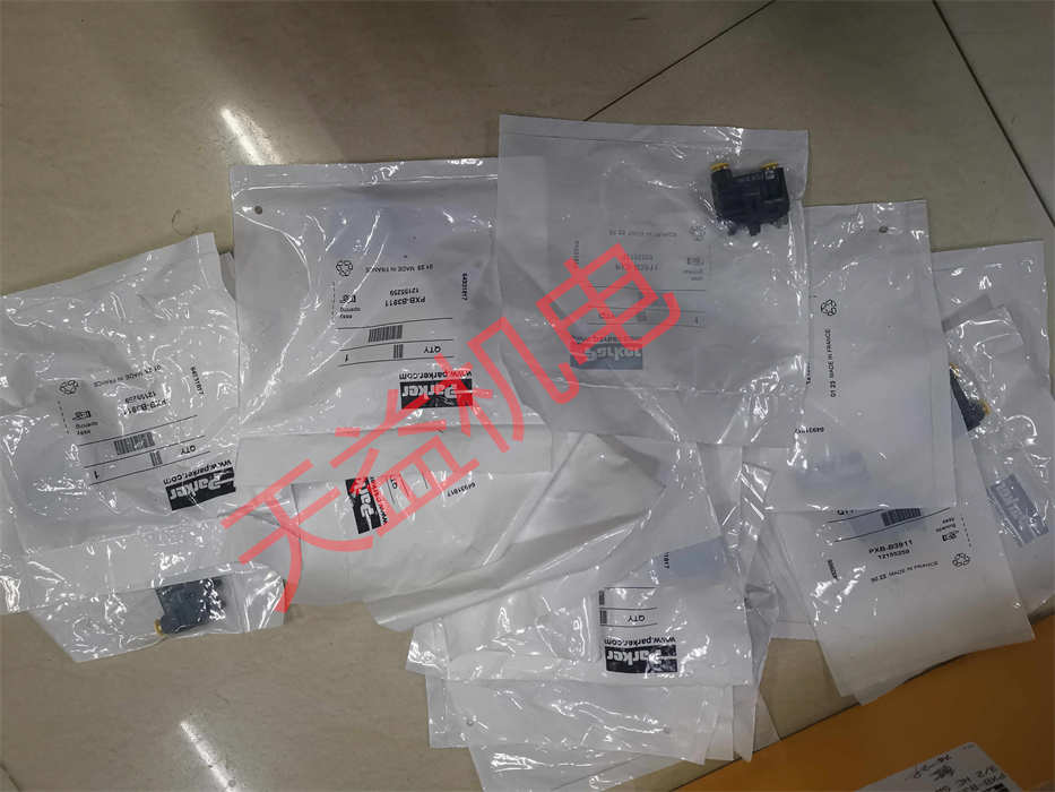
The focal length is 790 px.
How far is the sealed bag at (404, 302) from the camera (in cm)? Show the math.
Endpoints: (384, 162), (384, 470)
Real size ~ 15.2 cm
Apparent size = 470 - 162 = 308 px
Depth = focal length * real size / apparent size = 790 * 15.2 / 308 = 39.0 cm
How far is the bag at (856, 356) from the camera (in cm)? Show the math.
Endpoints: (858, 204), (856, 511)
Real size ~ 15.2 cm
Apparent size = sqrt((858 - 856)**2 + (511 - 204)**2) = 307 px
Depth = focal length * real size / apparent size = 790 * 15.2 / 307 = 39.1 cm
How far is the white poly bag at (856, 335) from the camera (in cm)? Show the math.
Endpoints: (864, 203), (862, 510)
Real size ~ 15.2 cm
Apparent size = sqrt((864 - 862)**2 + (510 - 203)**2) = 307 px
Depth = focal length * real size / apparent size = 790 * 15.2 / 307 = 39.1 cm
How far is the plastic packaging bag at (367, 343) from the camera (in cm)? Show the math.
Endpoints: (381, 162), (381, 473)
Real size ~ 15.3 cm
Apparent size = 473 - 162 = 311 px
Depth = focal length * real size / apparent size = 790 * 15.3 / 311 = 38.9 cm
